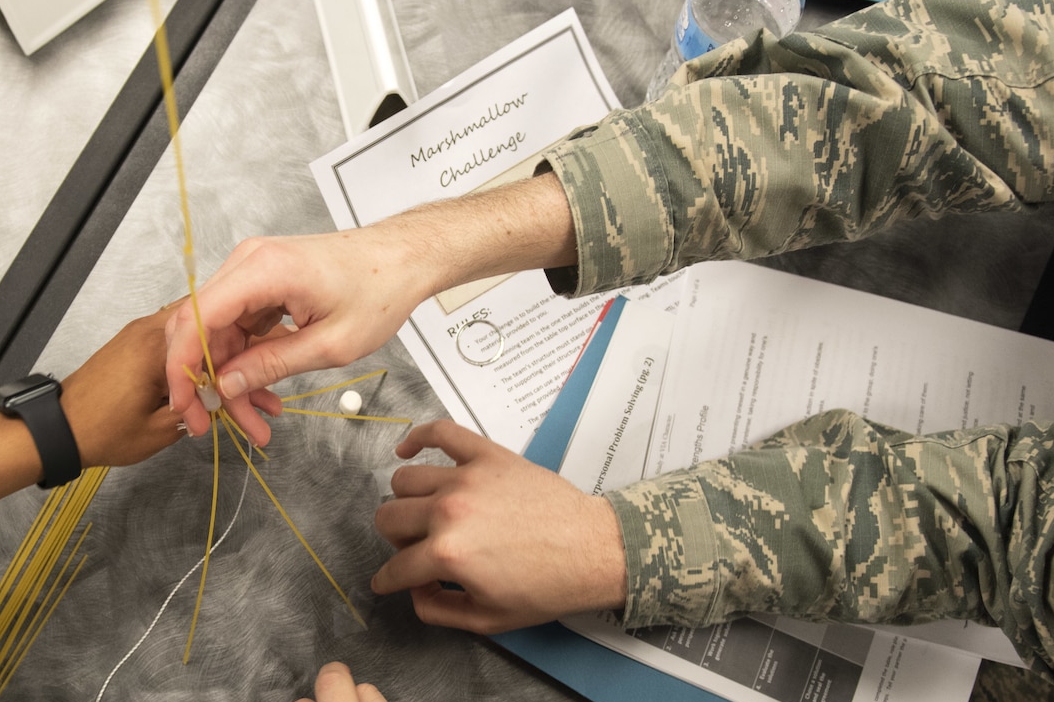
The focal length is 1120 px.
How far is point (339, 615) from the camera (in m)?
0.58
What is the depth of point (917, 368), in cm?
61.2
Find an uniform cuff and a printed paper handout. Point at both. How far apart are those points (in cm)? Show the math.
Uniform cuff: pixel (611, 206), depth ≈ 54.2 cm
Printed paper handout: pixel (763, 386), depth ≈ 61.1 cm
Offset across the image ≈ 12.5 cm
Depth offset = 61.1 - 54.2 = 6.9 cm
Total distance = √(offset across the image² + depth offset²) = √(12.5² + 6.9²) = 14.3 cm
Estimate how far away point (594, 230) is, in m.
0.54
